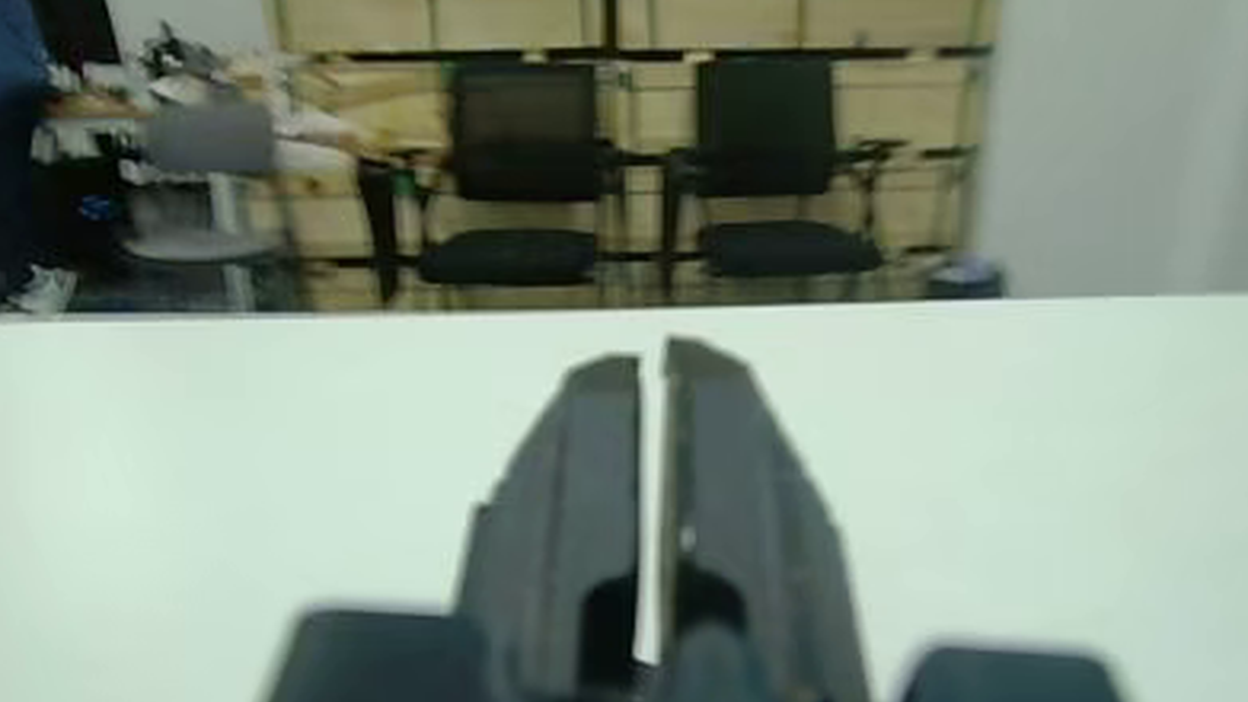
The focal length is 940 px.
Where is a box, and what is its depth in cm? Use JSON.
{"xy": [869, 1], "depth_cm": 264.6}
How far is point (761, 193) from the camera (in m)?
2.594
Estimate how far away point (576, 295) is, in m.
2.611
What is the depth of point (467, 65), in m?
2.460
